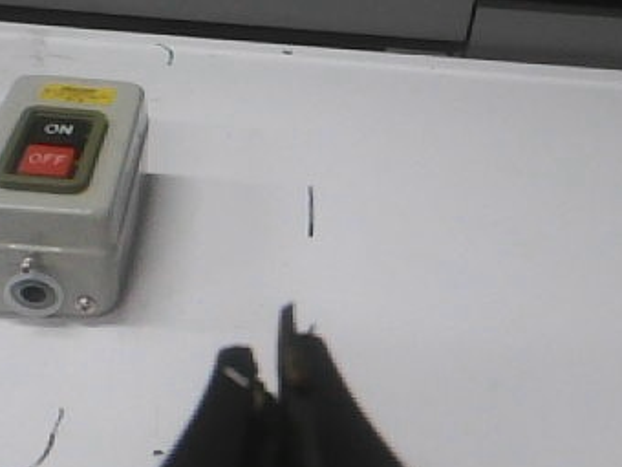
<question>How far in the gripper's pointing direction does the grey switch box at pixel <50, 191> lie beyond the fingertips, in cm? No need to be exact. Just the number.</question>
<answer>19</answer>
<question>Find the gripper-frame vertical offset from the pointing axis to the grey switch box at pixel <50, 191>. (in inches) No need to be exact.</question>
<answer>down 2</answer>
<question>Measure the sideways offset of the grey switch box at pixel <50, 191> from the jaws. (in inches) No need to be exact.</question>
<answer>left 3</answer>
